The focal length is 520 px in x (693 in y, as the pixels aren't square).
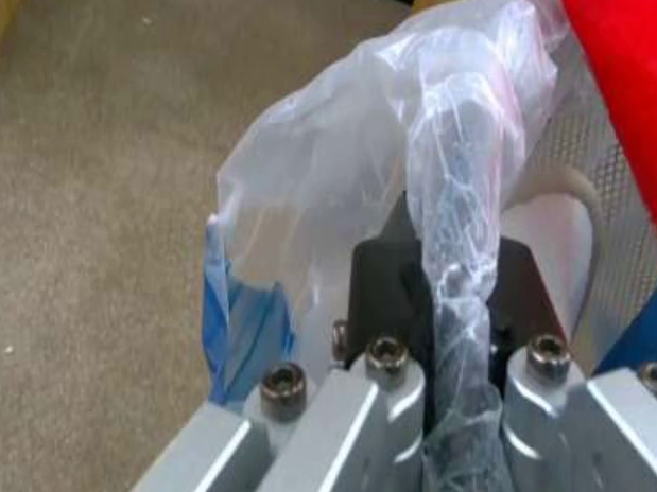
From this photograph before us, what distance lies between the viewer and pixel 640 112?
0.381ft

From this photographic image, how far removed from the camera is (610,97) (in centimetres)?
12.2

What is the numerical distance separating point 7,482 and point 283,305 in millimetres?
396

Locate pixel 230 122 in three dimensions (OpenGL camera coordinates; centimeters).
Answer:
(-14.2, 14.0, -80.3)

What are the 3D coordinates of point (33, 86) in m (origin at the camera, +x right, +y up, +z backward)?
(-0.379, 0.156, -0.718)

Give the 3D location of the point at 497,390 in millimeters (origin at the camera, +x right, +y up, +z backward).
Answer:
(32, -21, -97)

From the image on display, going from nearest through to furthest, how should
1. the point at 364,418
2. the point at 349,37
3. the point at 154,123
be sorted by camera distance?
1. the point at 364,418
2. the point at 154,123
3. the point at 349,37

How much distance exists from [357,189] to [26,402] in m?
0.460

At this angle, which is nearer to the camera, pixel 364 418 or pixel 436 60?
pixel 364 418

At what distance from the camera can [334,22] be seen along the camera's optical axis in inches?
43.21

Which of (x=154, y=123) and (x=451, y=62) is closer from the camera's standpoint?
(x=451, y=62)

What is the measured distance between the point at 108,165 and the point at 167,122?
0.109 m

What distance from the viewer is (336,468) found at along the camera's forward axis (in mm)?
71

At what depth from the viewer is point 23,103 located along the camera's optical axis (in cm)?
69.4

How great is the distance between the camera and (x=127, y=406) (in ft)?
1.673

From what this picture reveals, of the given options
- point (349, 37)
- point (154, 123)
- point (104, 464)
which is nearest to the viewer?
point (104, 464)

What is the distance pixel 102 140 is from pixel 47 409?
0.300 metres

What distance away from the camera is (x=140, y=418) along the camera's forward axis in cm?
50.8

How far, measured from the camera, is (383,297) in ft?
0.350

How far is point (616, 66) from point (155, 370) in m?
0.500

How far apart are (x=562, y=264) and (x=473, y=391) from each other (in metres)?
0.086

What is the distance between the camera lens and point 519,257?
11.8 centimetres

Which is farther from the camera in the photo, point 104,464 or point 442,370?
point 104,464
